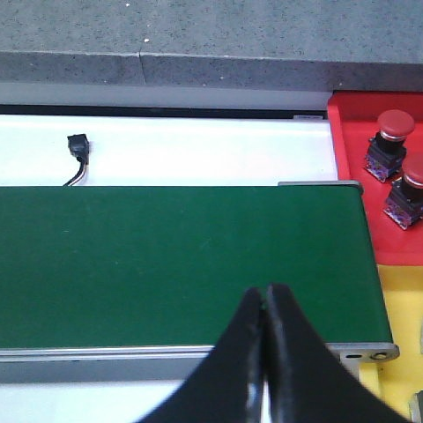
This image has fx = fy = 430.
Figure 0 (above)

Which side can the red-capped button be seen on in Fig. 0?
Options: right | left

right

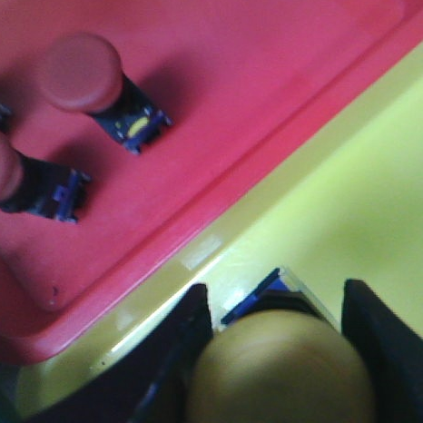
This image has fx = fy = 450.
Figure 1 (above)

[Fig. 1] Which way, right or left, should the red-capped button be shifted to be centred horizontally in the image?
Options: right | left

right

